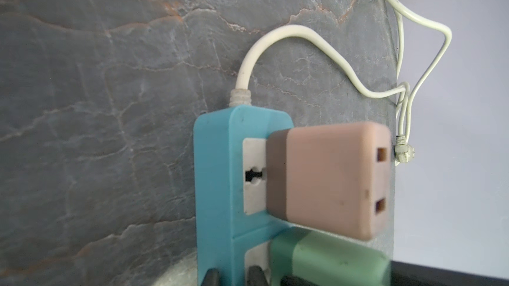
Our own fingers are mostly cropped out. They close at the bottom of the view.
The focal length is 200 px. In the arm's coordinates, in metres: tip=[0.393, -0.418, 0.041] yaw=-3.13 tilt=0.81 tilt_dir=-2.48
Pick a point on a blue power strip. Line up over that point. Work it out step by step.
Blue power strip: at (230, 231)
Spot straight below the gripper: (228, 281)
Offset right in the image: about -0.003 m
Offset up in the image: about 0.024 m
Image right, in the arm's axes = (cos(yaw), sin(yaw)) = (cos(-3.13), sin(-3.13)) = (-1.000, -0.012)
Image up, in the arm's axes = (-sin(yaw), cos(yaw)) = (0.012, -1.000)
Move = offset right * image right + offset up * image up = -0.003 * (-1.000, -0.012) + 0.024 * (0.012, -1.000) = (0.003, -0.024) m
New position = tip + move = (0.393, -0.418) + (0.003, -0.024) = (0.396, -0.442) m
Length of the move = sqrt(0.003^2 + (-0.024)^2) = 0.024 m
Lined up already (within 0.02 m)? 0.024 >= 0.02, so no
